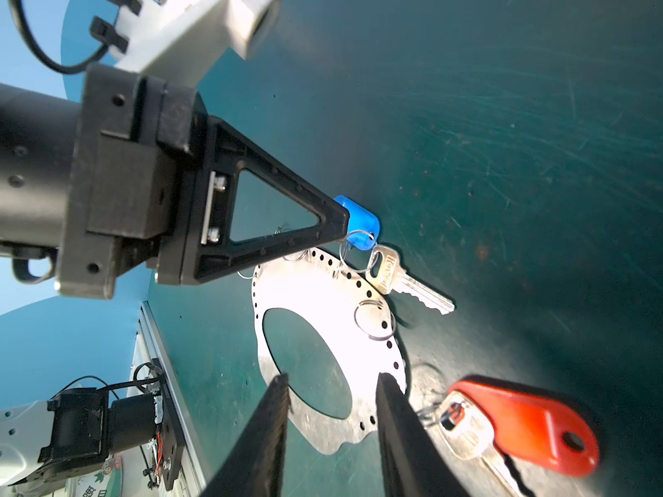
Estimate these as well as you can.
How far away from the viewer does point (61,475) sit? Round it.
I'd estimate 34 centimeters.
Tell me the distance from the viewpoint to point (611,461). Round it.
It's about 9 centimeters away.
Give an estimate of the distance between point (61,475) and point (611,461). Round it.
The distance is about 50 centimeters.
